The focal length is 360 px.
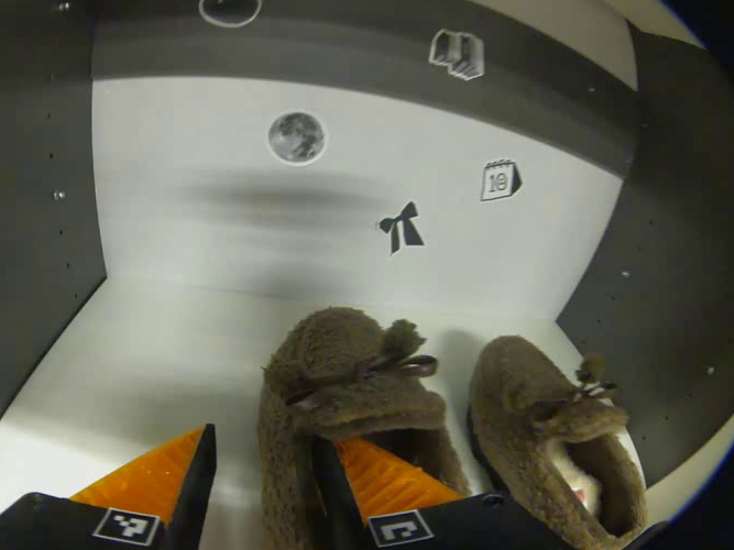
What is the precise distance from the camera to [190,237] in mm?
269

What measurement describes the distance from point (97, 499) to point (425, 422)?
0.11 meters

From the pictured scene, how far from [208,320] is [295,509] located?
7.56 inches

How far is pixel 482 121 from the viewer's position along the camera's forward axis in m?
0.24

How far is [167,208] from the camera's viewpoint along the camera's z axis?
9.81 inches

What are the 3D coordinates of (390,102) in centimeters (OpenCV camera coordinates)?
(2.4, -13.6, 22.2)

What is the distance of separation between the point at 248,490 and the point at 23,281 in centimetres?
18.9

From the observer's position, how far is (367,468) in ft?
0.34

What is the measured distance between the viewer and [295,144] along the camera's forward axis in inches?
9.22

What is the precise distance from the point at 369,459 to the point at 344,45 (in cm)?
26.1

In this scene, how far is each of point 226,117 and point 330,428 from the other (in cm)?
23.0

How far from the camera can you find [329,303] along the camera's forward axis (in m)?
0.33

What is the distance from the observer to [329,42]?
188 mm

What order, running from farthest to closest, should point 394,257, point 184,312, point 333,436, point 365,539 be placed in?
point 394,257
point 184,312
point 333,436
point 365,539

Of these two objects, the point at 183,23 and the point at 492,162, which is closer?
the point at 183,23

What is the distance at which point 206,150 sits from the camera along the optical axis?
225mm

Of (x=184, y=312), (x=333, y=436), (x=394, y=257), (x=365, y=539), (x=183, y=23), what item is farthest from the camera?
(x=394, y=257)

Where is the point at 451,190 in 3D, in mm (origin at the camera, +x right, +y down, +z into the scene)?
(71, -75, 273)

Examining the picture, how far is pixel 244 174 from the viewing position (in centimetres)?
24.3

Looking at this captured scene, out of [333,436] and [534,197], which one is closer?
[333,436]

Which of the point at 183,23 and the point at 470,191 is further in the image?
the point at 470,191

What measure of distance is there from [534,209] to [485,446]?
8.85 inches

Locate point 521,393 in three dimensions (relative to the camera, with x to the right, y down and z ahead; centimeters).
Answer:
(8.6, 6.8, 16.5)
